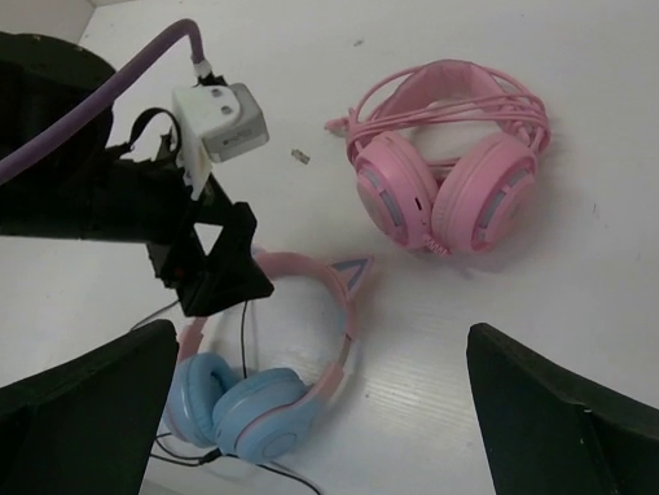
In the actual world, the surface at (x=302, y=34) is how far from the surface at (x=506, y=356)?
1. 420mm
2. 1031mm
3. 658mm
3
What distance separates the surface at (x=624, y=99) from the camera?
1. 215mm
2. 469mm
2
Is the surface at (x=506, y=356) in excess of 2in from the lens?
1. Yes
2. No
1
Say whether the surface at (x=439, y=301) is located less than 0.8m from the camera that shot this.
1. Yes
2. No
1
